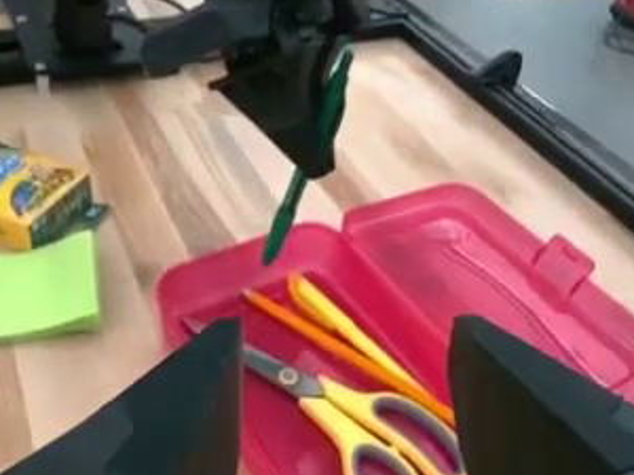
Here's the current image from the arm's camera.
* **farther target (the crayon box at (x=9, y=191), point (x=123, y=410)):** the crayon box at (x=9, y=191)
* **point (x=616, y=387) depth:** 45 centimetres
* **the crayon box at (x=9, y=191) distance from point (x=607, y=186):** 49 centimetres
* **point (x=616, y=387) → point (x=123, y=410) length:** 44 centimetres
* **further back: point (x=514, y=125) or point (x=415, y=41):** point (x=415, y=41)
